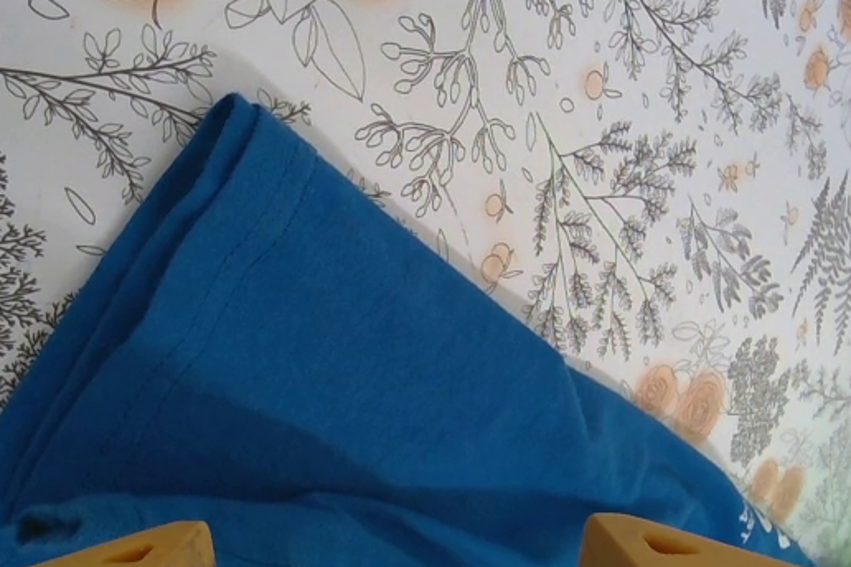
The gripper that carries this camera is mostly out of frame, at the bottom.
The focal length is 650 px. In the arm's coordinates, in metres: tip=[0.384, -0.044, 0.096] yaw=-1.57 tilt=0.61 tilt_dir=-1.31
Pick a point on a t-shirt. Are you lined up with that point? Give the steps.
T-shirt: at (358, 459)
Spot straight below the gripper: (213, 376)
Offset right in the picture ≈ 0.040 m
Offset up in the picture ≈ -0.037 m
Picture right, in the arm's axes = (cos(yaw), sin(yaw)) = (cos(-1.57), sin(-1.57)) = (0.001, -1.000)
Picture up, in the arm's axes = (-sin(yaw), cos(yaw)) = (1.000, 0.001)
Move = offset right × picture right + offset up × picture up = 0.040 × (0.001, -1.000) + (-0.037) × (1.000, 0.001) = (-0.037, -0.040) m
New position = tip + move = (0.384, -0.044) + (-0.037, -0.040) = (0.347, -0.084) m
Distance to move = √((-0.037)² + (-0.040)²) = 0.054 m
Lined up (within 0.02 m)? 0.054 ≥ 0.02, so no
